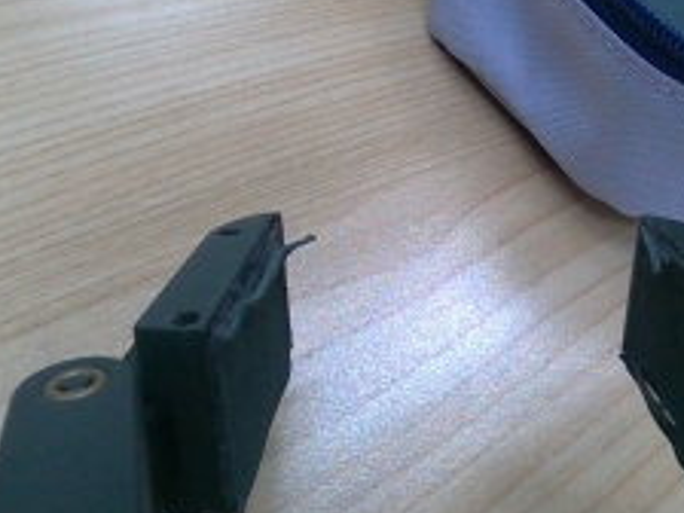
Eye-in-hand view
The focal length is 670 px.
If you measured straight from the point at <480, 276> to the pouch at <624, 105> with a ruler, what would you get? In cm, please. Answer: About 4.5 centimeters
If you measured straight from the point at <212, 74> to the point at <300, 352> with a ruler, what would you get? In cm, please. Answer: About 7.4 centimeters
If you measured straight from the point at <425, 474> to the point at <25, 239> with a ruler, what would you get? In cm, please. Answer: About 8.9 centimeters
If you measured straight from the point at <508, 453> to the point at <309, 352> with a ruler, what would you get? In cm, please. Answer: About 4.2 centimeters
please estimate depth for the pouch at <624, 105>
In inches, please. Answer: About 4.9 inches
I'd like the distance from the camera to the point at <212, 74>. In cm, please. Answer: About 16.2 centimeters
